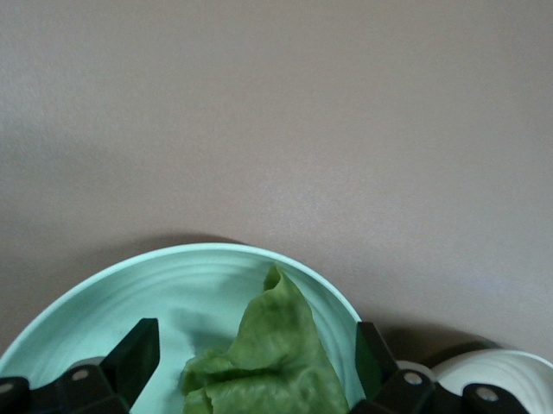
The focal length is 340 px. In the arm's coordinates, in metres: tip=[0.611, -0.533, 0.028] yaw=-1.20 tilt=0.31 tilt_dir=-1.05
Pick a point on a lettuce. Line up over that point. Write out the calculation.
Lettuce: pixel (269, 346)
Spot straight below the gripper: (257, 335)
Offset right in the picture: about 0.005 m
Offset up in the picture: about -0.006 m
Picture right, in the arm's axes = (cos(yaw), sin(yaw)) = (cos(-1.20), sin(-1.20)) = (0.362, -0.932)
Picture up, in the arm's axes = (-sin(yaw), cos(yaw)) = (0.932, 0.362)
Move = offset right * picture right + offset up * picture up = 0.005 * (0.362, -0.932) + (-0.006) * (0.932, 0.362) = (-0.004, -0.007) m
Goal = tip + move = (0.611, -0.533) + (-0.004, -0.007) = (0.607, -0.540) m
Distance to move = sqrt((-0.004)^2 + (-0.007)^2) = 0.008 m
Already lined up (within 0.02 m)? 0.008 < 0.02, so yes
